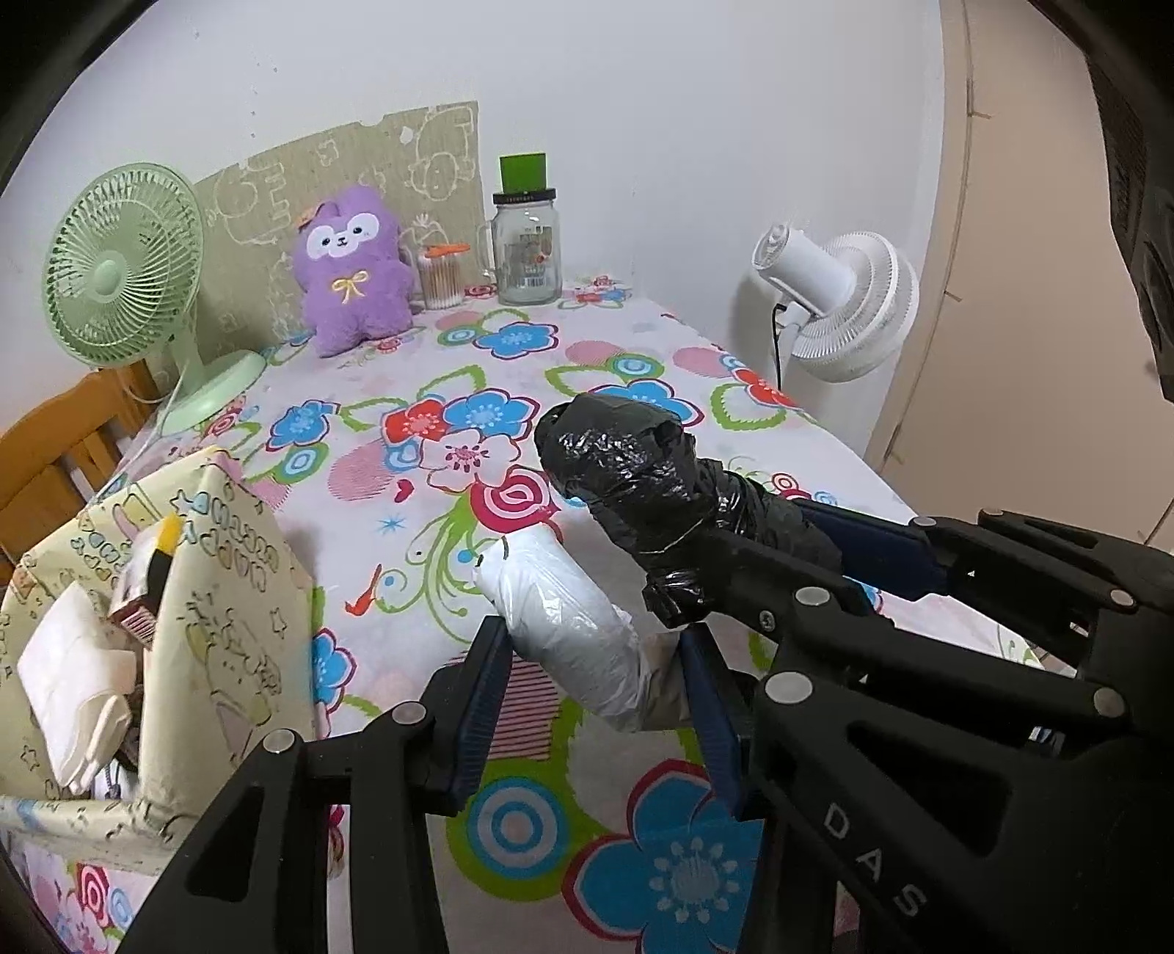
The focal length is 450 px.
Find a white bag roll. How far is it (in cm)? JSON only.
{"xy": [564, 624], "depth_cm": 11.1}
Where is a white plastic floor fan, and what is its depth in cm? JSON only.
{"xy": [850, 293], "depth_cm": 57.0}
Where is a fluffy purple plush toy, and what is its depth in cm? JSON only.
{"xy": [352, 276], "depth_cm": 39.8}
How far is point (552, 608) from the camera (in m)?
0.113
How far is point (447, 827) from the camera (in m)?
0.131
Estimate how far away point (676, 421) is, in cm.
12.9
